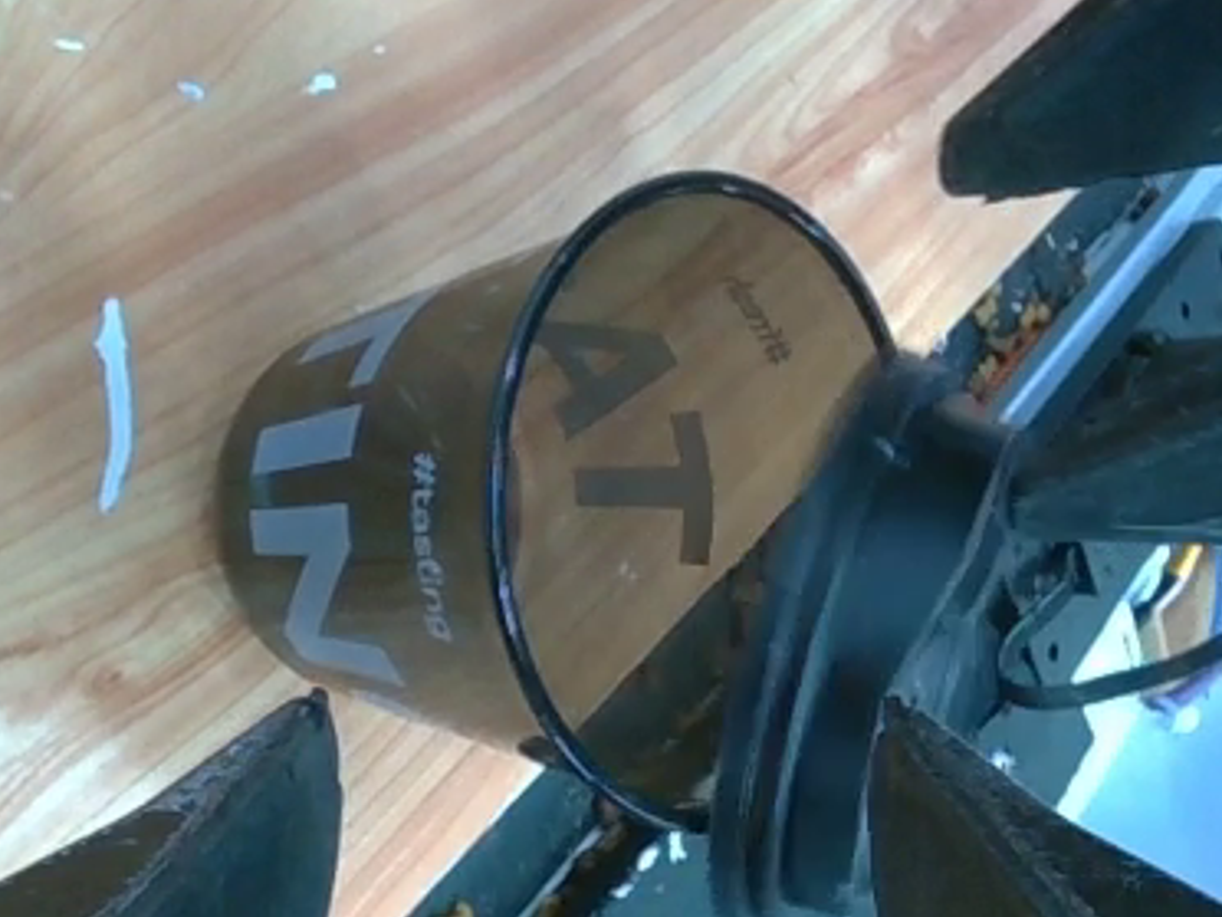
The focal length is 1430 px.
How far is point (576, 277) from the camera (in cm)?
18.5
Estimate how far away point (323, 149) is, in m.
0.255
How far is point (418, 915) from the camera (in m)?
0.299
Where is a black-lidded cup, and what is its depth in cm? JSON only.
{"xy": [412, 524], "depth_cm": 18.0}
